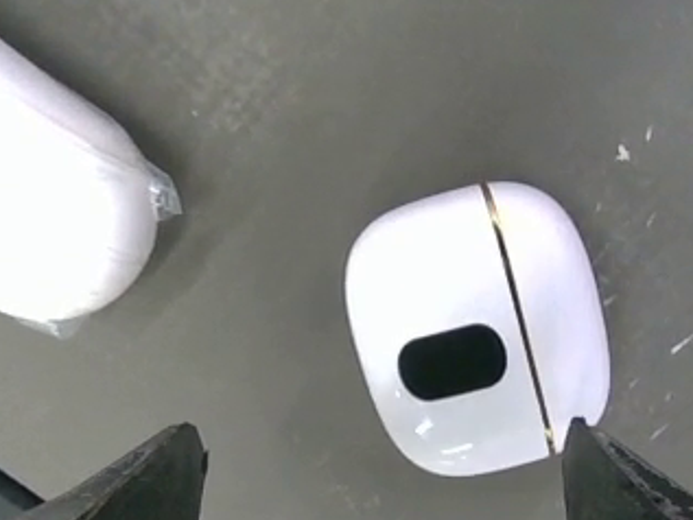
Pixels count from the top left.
Please identify which of point (x=77, y=424) and point (x=497, y=392) is nearest the camera. Return JSON.
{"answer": "point (x=497, y=392)"}
closest to cam between point (x=639, y=75) and point (x=103, y=503)? Return JSON.
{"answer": "point (x=103, y=503)"}
Is point (x=342, y=300) set back farther from the camera than point (x=541, y=372)? Return JSON.
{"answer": true}
